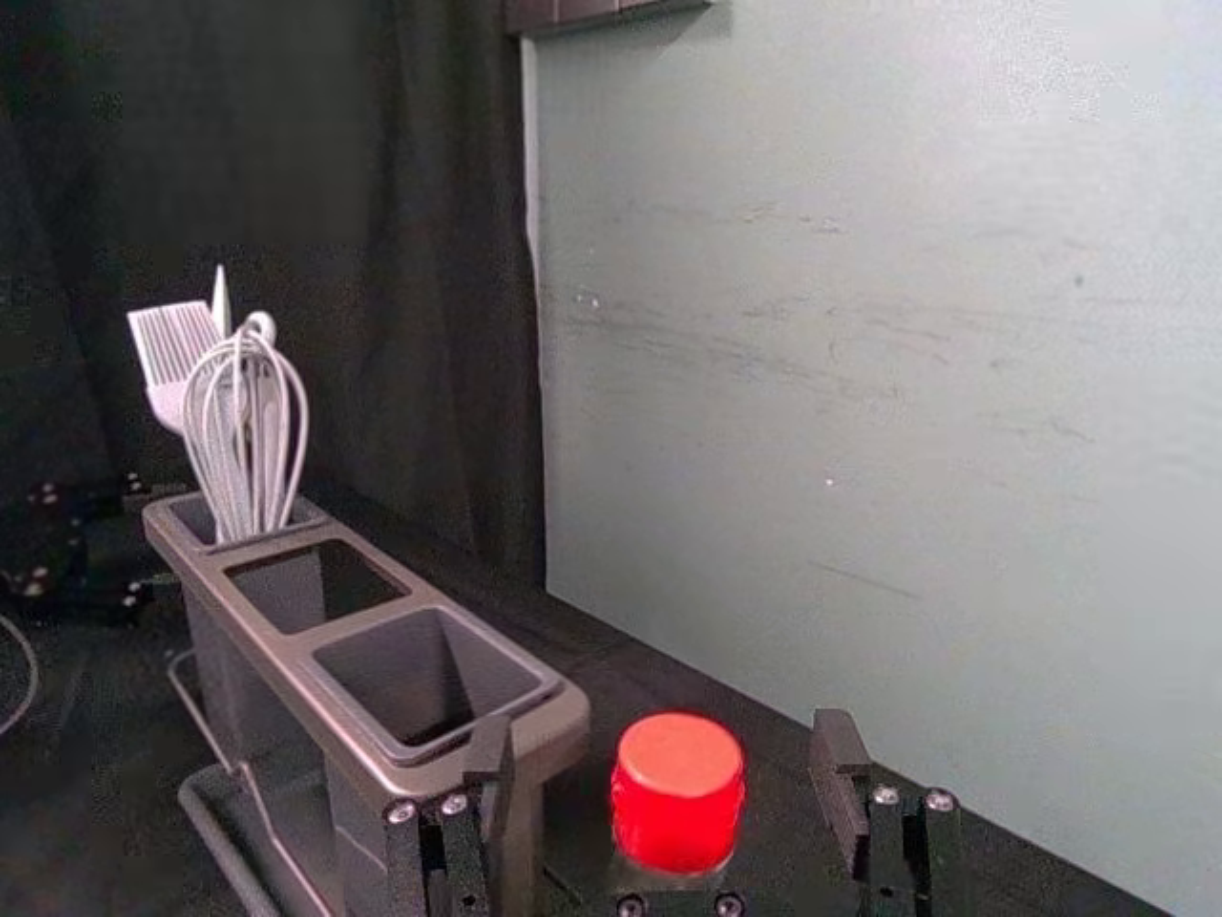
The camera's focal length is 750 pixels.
**Question:** I want to know how far the red cap at (678,789) is from the camera. In centimeters, please. Reply in plain English.
**Answer:** It's roughly 17.1 centimetres from the lens.

**Question:** Does the red cap at (678,789) measure less than 5 centimetres from side to side?
**Answer:** yes

